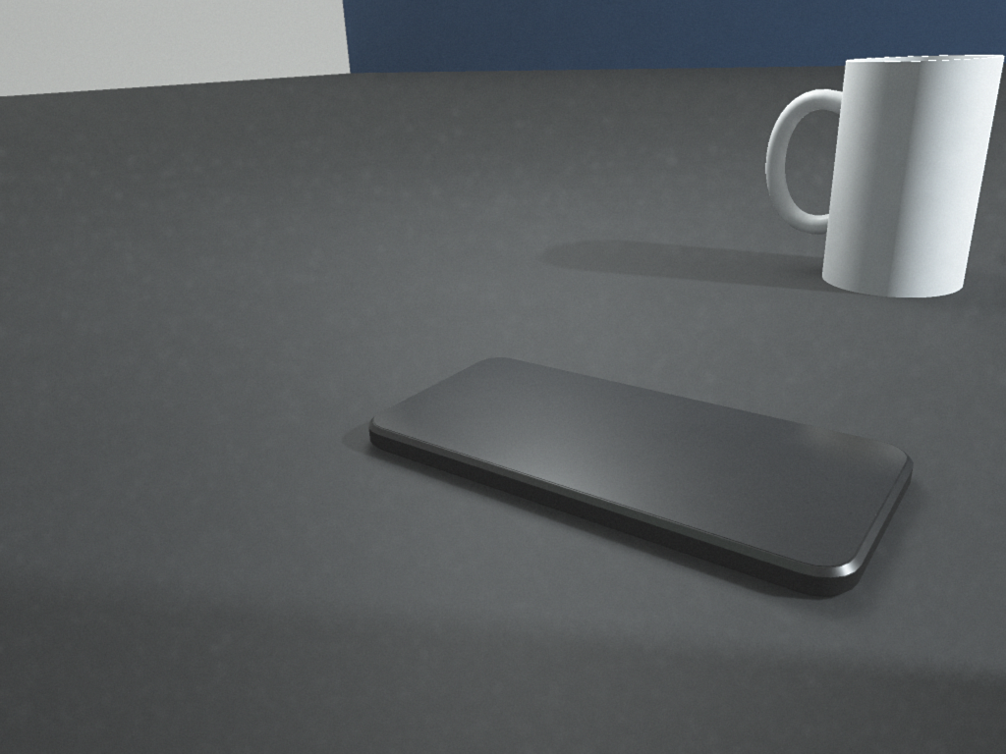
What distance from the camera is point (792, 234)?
20.64 inches

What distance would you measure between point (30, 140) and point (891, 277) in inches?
59.09

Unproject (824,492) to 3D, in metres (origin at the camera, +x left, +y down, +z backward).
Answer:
(-0.086, 0.031, -0.215)

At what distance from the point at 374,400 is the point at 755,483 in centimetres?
14.6

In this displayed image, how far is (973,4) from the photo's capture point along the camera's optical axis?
8.309 ft

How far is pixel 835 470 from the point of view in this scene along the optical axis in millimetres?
225

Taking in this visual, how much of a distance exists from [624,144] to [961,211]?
66.4 cm

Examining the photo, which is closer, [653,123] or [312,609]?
[312,609]

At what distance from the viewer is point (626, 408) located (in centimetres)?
26.8

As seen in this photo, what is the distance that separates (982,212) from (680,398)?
41.3cm

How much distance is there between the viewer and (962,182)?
372 mm

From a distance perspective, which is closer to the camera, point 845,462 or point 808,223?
point 845,462

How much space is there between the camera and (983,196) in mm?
610

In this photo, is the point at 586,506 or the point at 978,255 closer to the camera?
the point at 586,506

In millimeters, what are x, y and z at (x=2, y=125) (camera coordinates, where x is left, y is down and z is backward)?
(1146, -577, -1845)

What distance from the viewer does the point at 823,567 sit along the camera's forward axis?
0.185 metres

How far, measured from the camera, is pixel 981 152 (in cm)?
37.3
